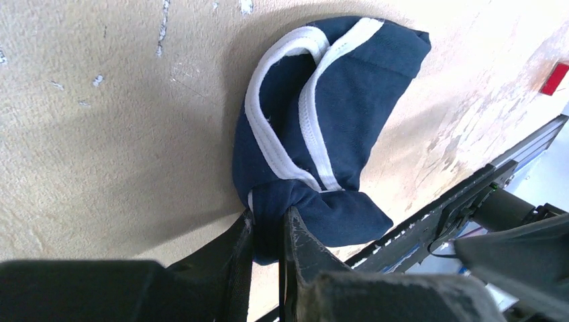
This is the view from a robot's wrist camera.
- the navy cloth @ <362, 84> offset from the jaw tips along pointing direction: 1.5 inches
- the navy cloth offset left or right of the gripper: right by 1.7 inches
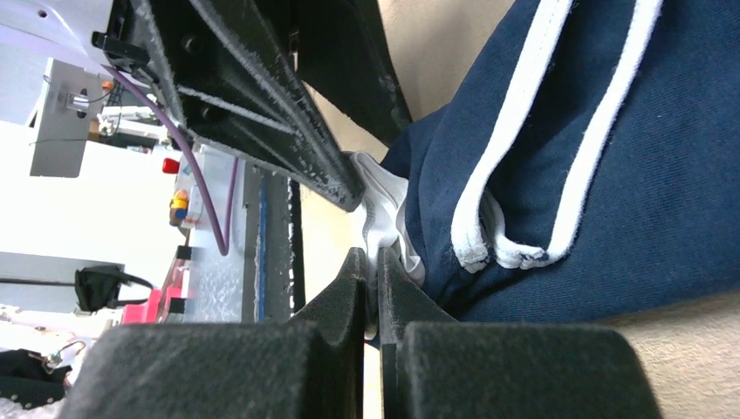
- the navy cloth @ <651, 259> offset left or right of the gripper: right by 2.3 inches
